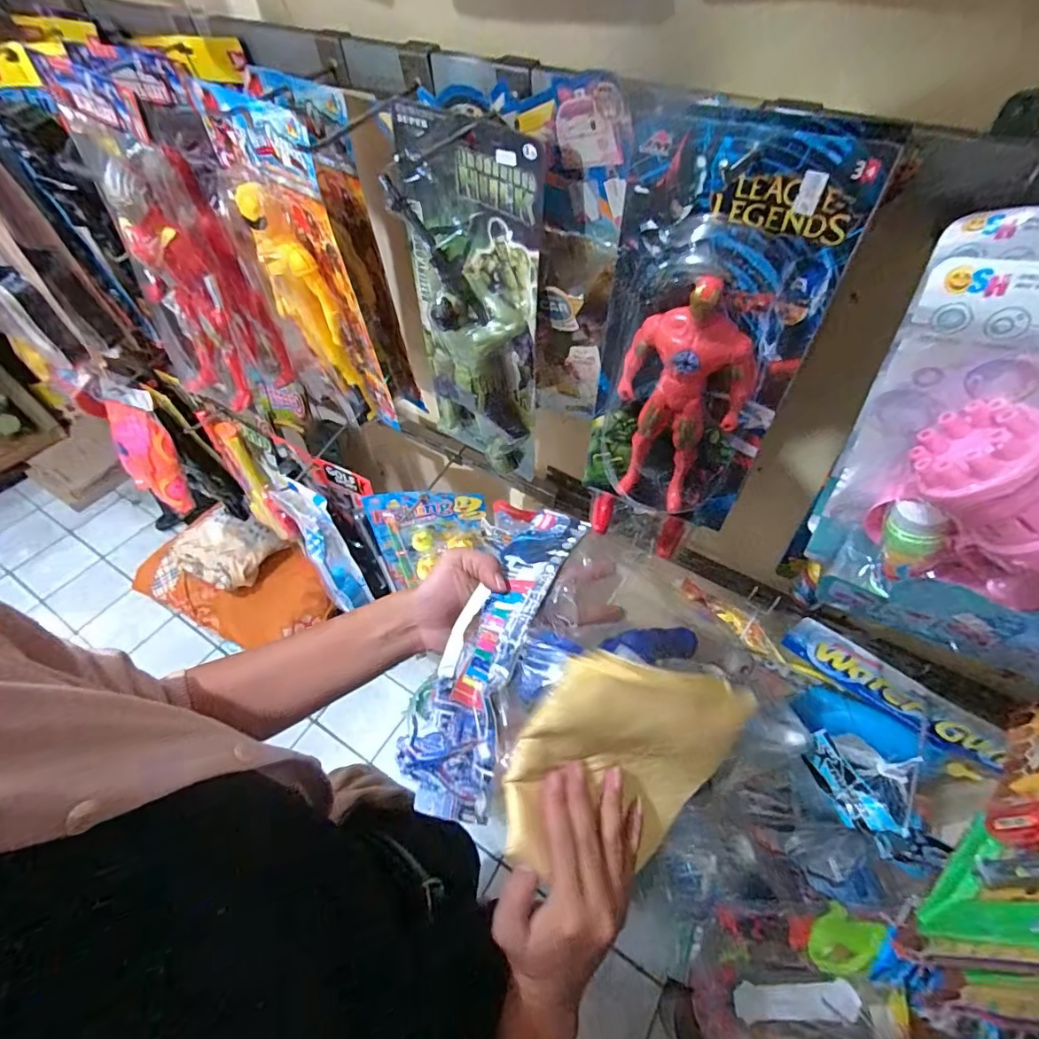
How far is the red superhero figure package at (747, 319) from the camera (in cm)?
41.3
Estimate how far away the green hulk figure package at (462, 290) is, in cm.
52.4
